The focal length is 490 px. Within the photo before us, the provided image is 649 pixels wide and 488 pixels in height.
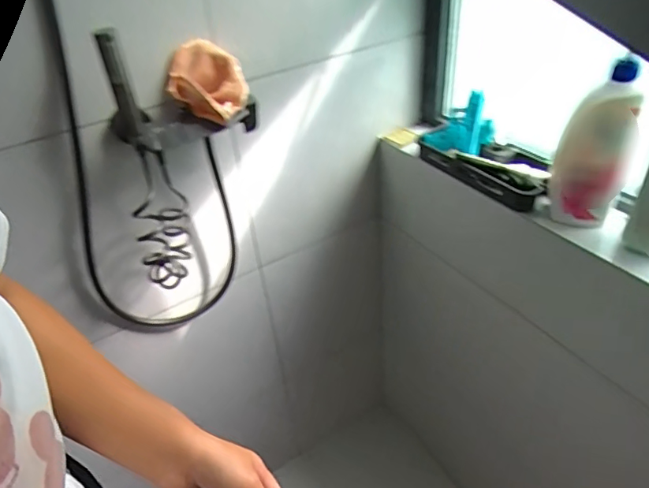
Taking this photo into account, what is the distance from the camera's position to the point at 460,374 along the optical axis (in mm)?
1247

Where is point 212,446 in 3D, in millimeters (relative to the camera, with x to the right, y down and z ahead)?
(-107, 193, 464)

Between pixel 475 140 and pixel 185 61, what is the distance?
1.722ft

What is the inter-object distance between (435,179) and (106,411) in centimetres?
73.1

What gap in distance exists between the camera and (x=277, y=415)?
1434 millimetres

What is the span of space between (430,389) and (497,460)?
23.7 cm

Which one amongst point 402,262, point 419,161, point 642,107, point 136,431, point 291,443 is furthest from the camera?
point 291,443

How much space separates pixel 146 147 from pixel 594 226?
27.22 inches

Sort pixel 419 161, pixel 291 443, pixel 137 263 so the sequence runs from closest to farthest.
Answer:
pixel 137 263 → pixel 419 161 → pixel 291 443

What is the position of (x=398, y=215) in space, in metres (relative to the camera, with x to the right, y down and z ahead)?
(0.173, -0.066, 1.140)

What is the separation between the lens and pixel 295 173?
1392mm

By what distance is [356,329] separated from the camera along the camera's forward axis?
57.58 inches

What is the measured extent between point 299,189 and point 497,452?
0.873 metres

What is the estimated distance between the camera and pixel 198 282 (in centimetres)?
100.3

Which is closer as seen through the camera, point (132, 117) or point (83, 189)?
point (132, 117)

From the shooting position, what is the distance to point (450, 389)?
1309mm

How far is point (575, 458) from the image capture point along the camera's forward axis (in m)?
1.043

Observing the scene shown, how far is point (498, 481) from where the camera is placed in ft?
4.174

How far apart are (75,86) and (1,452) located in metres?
0.593

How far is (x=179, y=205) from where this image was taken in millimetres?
816

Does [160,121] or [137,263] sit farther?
[137,263]

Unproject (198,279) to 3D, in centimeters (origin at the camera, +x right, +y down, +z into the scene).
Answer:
(-25.8, 7.2, 99.7)

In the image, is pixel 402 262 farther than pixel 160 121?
Yes
